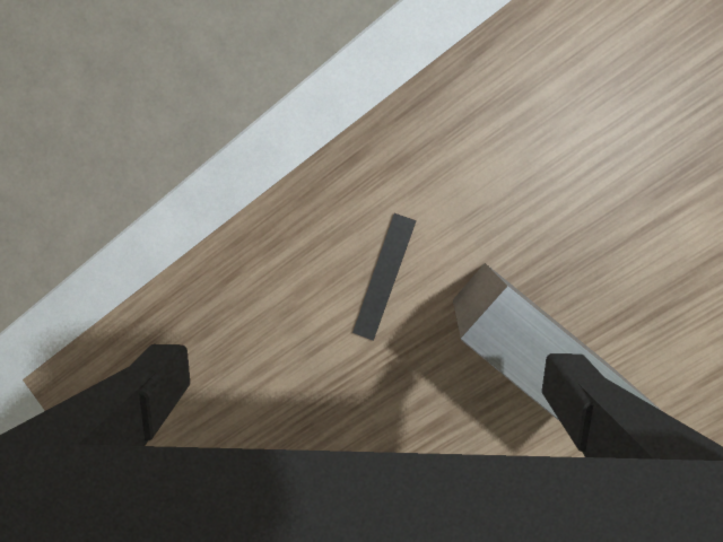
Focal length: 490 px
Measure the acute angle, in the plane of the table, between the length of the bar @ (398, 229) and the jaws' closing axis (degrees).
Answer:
72
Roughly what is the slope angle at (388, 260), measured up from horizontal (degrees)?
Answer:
0
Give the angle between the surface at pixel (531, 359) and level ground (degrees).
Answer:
0
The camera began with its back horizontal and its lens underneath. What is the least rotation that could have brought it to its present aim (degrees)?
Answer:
11
